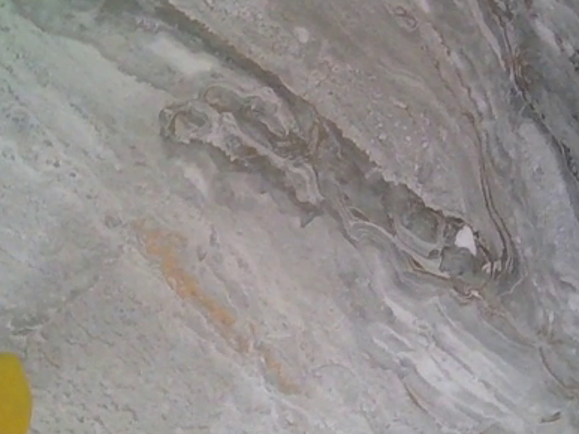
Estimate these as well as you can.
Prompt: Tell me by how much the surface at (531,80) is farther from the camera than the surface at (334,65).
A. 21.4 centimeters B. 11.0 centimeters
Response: B

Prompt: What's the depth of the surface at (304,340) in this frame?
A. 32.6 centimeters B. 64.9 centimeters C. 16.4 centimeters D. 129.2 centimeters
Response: A

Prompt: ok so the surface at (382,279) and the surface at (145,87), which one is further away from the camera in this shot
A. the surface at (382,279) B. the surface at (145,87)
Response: A

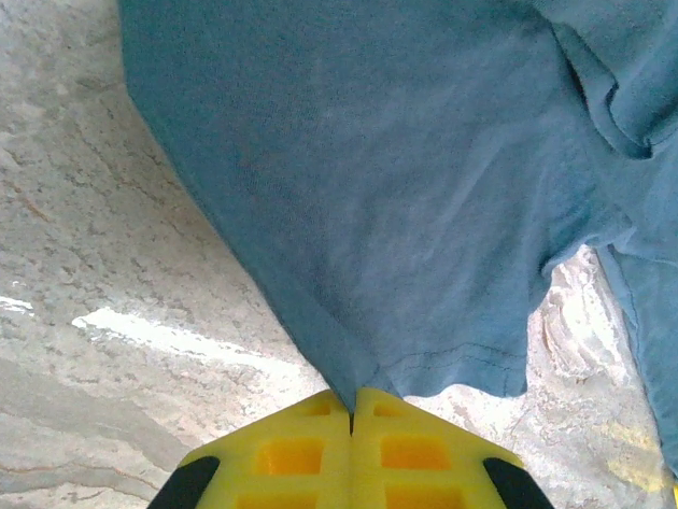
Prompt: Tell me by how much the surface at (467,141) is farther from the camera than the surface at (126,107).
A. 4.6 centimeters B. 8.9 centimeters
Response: A

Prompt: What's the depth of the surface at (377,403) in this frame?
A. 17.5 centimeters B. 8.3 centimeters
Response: B

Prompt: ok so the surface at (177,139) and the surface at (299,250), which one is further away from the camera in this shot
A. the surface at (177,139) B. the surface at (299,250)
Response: B

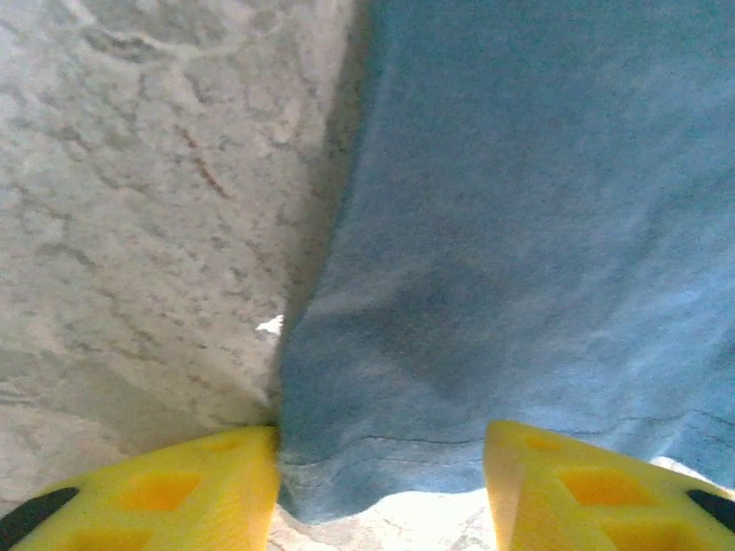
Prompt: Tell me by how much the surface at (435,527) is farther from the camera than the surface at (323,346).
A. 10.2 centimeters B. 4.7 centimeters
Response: B

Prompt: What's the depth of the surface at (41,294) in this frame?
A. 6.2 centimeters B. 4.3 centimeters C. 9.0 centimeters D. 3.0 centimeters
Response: A

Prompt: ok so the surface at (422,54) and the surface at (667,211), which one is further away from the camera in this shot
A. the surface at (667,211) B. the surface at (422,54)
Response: A

